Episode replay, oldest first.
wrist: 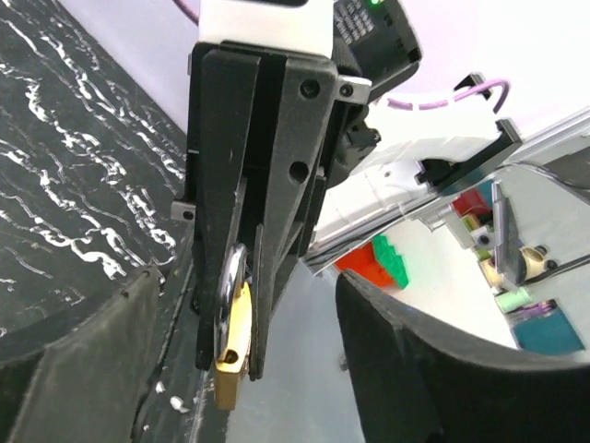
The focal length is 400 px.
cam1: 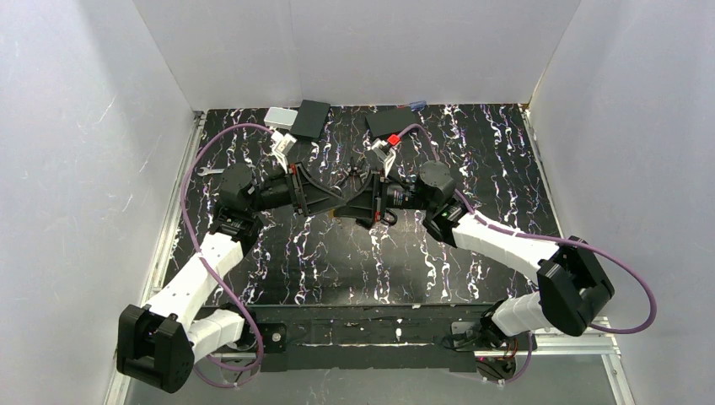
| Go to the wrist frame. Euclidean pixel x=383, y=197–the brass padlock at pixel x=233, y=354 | 43 centimeters |
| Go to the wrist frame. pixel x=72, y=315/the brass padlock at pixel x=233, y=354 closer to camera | pixel x=72, y=315 |
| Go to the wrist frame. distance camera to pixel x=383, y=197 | 53 centimeters |
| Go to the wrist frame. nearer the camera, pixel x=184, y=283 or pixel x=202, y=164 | pixel x=202, y=164 |
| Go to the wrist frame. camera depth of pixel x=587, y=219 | 293 centimeters |
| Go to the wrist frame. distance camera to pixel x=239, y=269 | 15 centimeters |
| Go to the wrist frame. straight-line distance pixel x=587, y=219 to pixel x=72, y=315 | 349 centimeters |
